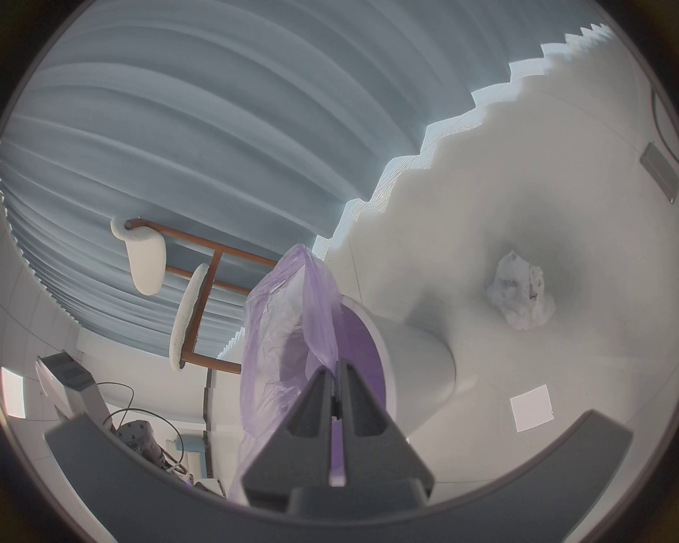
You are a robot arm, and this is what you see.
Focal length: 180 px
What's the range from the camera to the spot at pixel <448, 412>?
The spot at pixel <448, 412> sits about 0.251 metres away.
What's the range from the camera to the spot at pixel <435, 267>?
The spot at pixel <435, 267> sits about 0.383 metres away.
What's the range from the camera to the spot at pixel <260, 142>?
The spot at pixel <260, 142> sits about 0.470 metres away.
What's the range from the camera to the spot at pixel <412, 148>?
The spot at pixel <412, 148> sits about 0.479 metres away.
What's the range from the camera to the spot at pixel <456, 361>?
The spot at pixel <456, 361> sits about 0.280 metres away.
